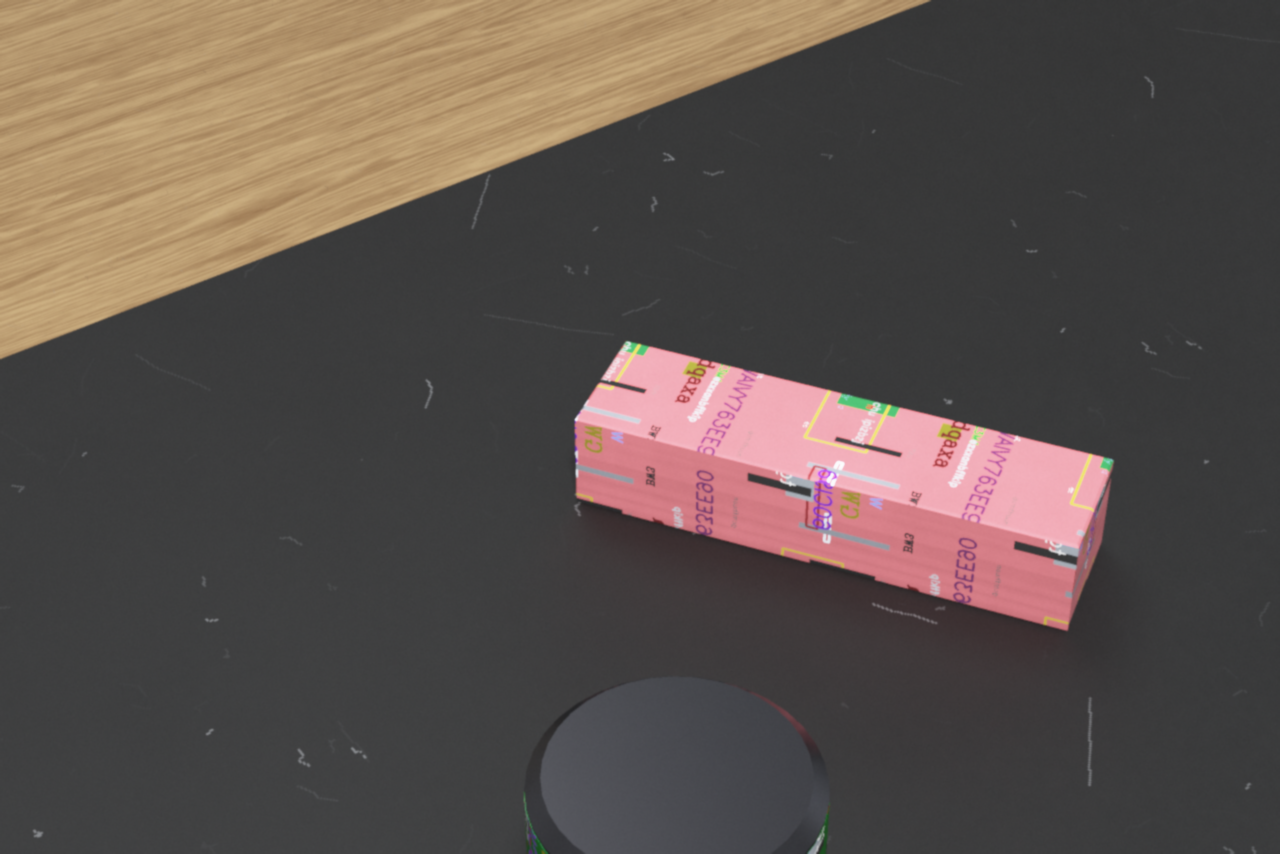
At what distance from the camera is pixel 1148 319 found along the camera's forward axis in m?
0.941

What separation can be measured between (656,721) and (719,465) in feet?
0.664

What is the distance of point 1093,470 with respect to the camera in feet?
2.692

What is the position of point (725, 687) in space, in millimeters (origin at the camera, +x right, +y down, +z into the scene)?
(21, 65, 646)

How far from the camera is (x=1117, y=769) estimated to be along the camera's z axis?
773 millimetres

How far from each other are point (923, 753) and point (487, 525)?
0.170 m

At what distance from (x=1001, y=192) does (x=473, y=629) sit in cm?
30.8

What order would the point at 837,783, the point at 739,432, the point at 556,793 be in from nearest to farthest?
1. the point at 556,793
2. the point at 837,783
3. the point at 739,432

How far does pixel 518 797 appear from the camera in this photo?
76.5cm

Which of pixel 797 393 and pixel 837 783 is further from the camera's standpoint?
pixel 797 393

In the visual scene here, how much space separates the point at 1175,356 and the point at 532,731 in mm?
288

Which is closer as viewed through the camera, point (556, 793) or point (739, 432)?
point (556, 793)

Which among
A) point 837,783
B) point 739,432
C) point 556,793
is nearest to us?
point 556,793

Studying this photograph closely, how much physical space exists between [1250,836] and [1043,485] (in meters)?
0.129

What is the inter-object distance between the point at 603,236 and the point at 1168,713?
304 millimetres

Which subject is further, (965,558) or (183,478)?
(183,478)

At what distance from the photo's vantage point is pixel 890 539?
82.1 centimetres

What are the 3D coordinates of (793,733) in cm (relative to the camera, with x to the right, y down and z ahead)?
(3.8, 7.5, 63.4)

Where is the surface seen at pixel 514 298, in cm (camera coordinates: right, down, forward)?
(-4.6, -4.7, 95.2)

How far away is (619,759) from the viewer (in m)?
0.628

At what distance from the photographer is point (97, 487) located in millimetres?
872

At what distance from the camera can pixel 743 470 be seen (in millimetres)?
827

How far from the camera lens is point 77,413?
0.902 m
